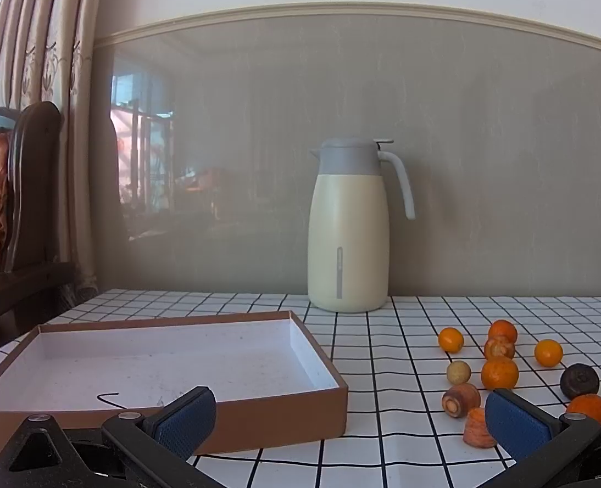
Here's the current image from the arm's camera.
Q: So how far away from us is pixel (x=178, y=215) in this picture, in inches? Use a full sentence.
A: The distance from the camera to pixel (x=178, y=215) is 31.9 inches.
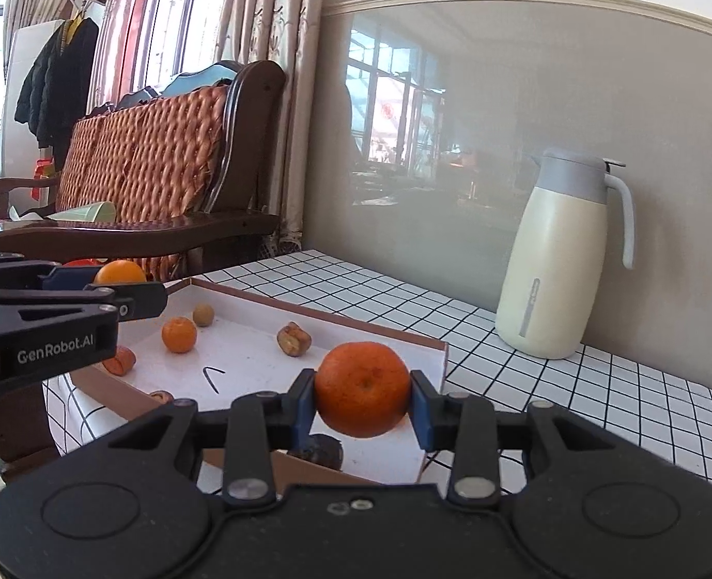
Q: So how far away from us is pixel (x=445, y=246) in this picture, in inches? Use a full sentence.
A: The distance from the camera to pixel (x=445, y=246) is 26.8 inches.
